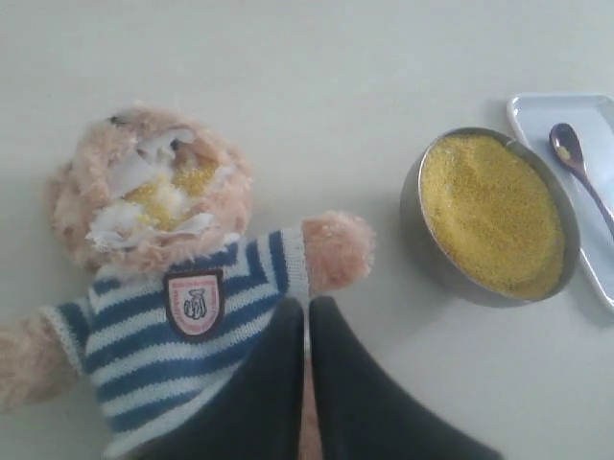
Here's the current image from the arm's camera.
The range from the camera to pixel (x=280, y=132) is 17 in.
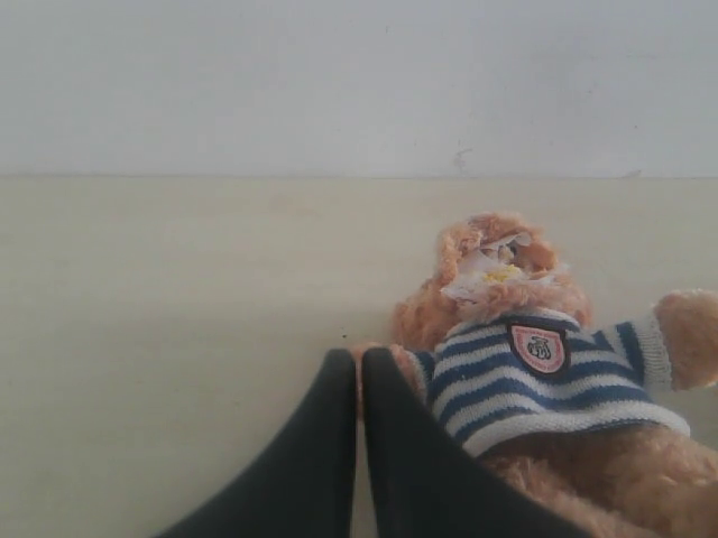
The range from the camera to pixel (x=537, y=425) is 10 in.
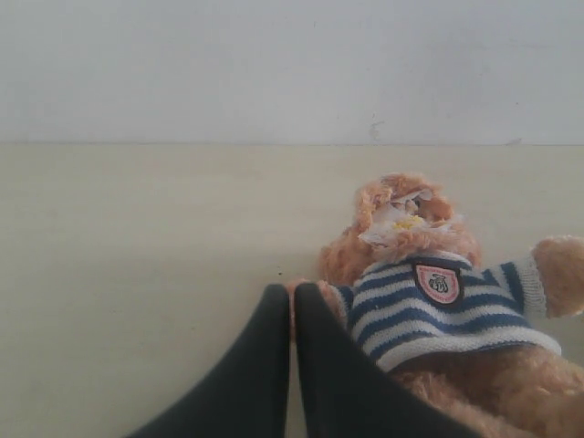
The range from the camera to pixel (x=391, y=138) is 27 in.
